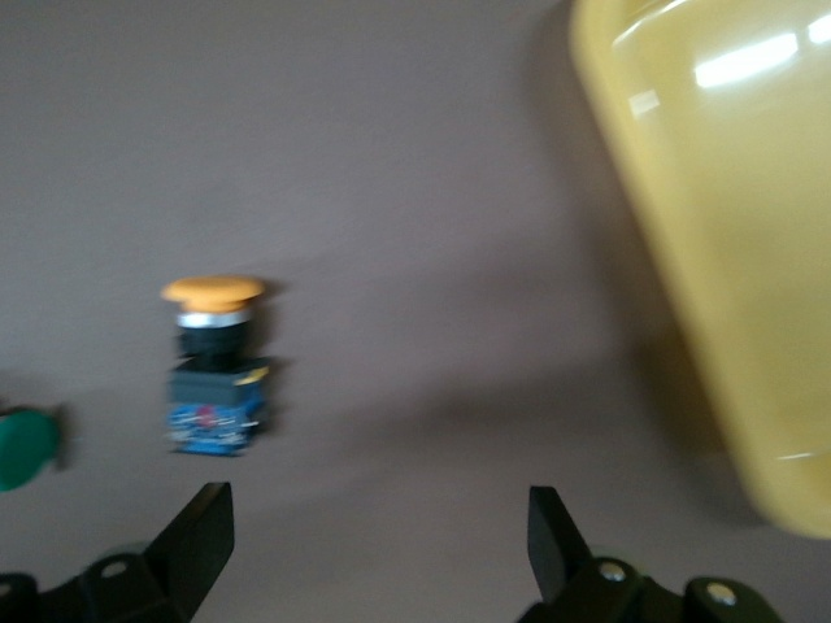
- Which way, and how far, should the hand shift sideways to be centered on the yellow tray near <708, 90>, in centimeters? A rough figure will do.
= 14 right
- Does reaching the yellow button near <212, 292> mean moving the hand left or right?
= left
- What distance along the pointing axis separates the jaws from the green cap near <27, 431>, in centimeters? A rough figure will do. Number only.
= 8
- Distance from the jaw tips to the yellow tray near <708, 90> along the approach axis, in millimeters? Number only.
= 71
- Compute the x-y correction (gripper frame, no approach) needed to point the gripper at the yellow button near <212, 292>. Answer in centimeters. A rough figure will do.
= 8 left; 6 up
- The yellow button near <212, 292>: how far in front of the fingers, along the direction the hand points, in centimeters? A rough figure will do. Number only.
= 6
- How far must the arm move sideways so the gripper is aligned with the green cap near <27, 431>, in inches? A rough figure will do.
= 7 left
